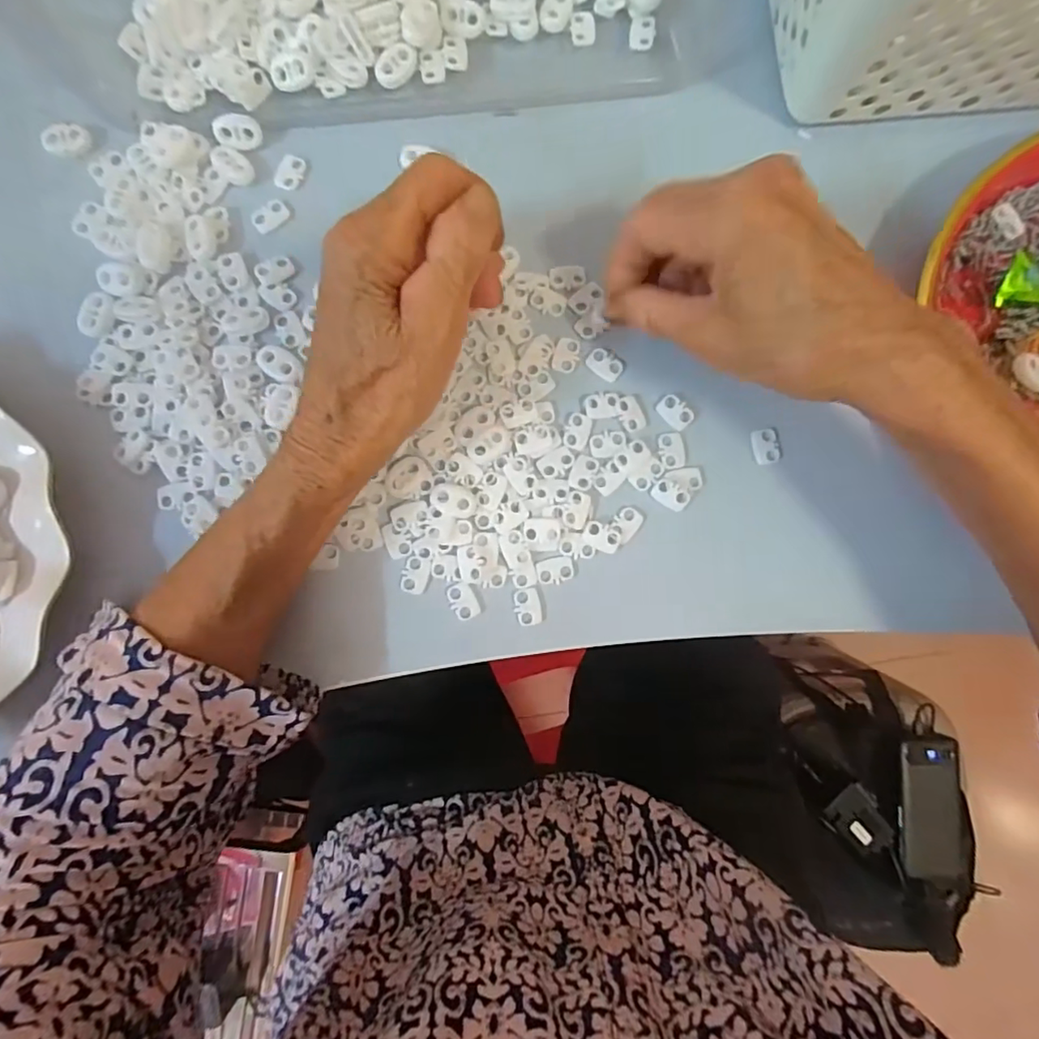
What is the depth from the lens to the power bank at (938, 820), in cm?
64.6
